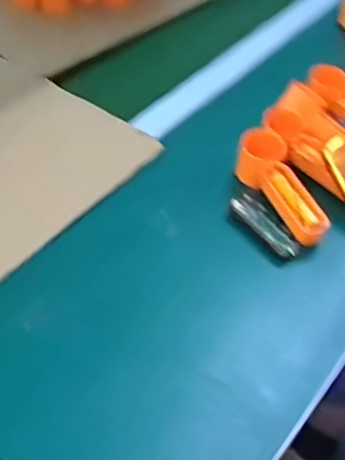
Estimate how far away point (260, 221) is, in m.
0.54
